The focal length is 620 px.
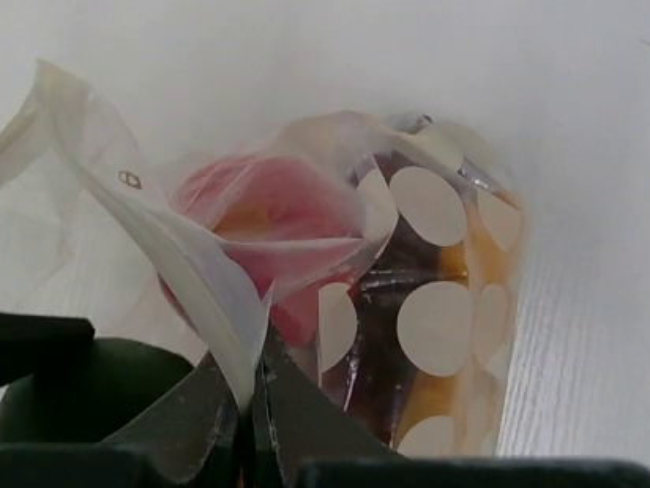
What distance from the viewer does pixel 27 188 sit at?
13.09 inches

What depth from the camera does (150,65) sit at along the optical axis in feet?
1.084

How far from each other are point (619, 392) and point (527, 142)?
0.126 m

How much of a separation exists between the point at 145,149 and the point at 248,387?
0.254 m

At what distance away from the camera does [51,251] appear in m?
0.329

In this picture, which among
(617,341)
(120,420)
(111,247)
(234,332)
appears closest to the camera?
(234,332)

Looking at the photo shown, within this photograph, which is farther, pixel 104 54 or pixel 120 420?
pixel 104 54

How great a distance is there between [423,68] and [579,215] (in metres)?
0.105

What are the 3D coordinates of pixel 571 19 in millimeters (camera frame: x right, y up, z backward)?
(121, 110, -315)

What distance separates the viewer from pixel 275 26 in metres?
0.326

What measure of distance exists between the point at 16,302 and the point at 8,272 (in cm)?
1.7

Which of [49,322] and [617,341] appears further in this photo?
[617,341]

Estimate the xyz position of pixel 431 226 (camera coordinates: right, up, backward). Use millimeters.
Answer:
(41, 7, -247)

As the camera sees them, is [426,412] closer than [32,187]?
Yes

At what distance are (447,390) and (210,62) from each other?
8.19 inches

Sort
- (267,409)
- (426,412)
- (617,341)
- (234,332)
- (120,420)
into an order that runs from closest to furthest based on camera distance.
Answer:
(267,409)
(234,332)
(120,420)
(426,412)
(617,341)

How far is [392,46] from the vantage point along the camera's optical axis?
32.1 cm

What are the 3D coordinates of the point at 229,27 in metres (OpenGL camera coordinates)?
(-0.051, 0.116, -0.328)

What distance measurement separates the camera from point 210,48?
32.8cm

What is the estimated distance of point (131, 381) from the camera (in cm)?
18.4

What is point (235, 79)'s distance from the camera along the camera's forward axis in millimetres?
326

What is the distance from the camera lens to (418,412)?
226 mm

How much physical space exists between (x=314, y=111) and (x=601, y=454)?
216mm
